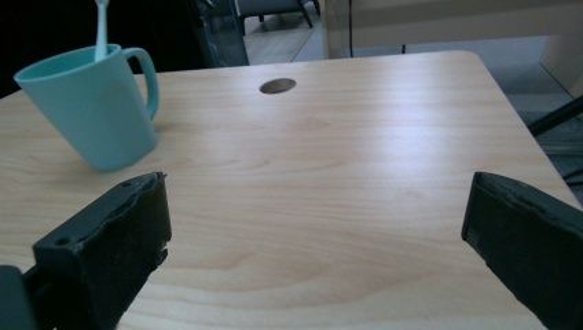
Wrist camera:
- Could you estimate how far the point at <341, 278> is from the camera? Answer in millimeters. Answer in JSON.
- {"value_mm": 169}
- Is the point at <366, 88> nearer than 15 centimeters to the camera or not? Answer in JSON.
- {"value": false}
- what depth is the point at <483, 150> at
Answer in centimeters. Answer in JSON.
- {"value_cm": 23.5}
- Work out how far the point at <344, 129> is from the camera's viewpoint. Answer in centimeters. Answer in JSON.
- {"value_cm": 29.0}
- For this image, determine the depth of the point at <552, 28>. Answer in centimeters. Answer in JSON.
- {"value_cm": 113.0}
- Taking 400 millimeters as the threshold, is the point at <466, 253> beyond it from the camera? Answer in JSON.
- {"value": false}
